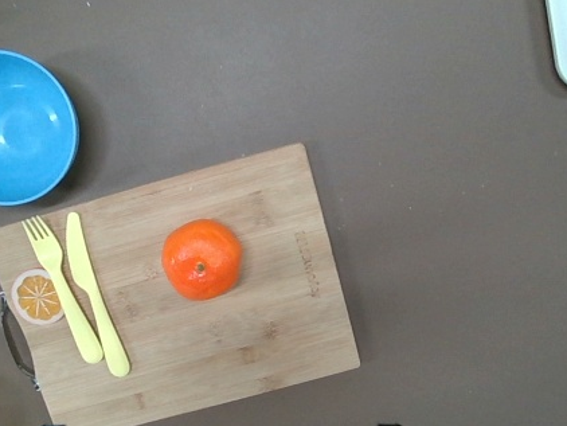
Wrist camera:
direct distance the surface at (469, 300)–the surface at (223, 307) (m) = 0.256
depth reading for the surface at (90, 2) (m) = 0.495
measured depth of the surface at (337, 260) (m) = 0.537
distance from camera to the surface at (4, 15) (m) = 0.492
